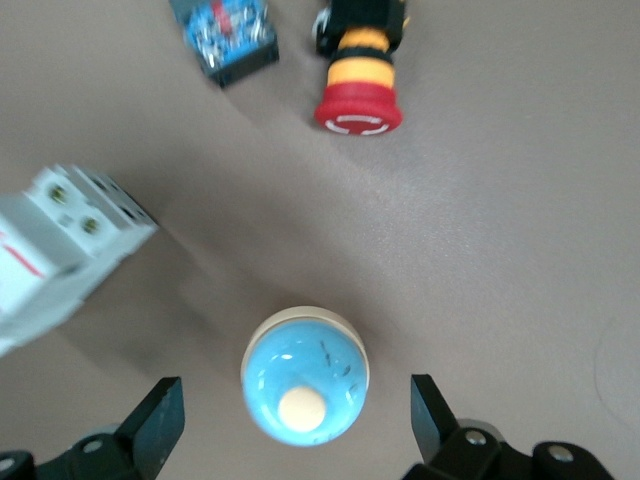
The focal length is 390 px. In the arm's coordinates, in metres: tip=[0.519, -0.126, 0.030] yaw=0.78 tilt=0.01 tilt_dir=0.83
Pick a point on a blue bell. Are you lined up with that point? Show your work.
Blue bell: at (305, 375)
Spot straight below the gripper: (296, 382)
Offset right in the picture ≈ 0.004 m
Offset up in the picture ≈ 0.002 m
Picture right, in the arm's axes = (cos(yaw), sin(yaw)) = (cos(0.78), sin(0.78)) = (0.711, 0.703)
Picture up, in the arm's axes = (-sin(yaw), cos(yaw)) = (-0.703, 0.711)
Move = offset right · picture right + offset up · picture up = 0.004 · (0.711, 0.703) + 0.002 · (-0.703, 0.711) = (0.001, 0.004) m
Target = tip + move = (0.519, -0.126) + (0.001, 0.004) = (0.520, -0.122) m
Length of the move = √(0.001² + 0.004²) = 0.004 m
Lined up (within 0.02 m)? 0.004 < 0.02, so yes
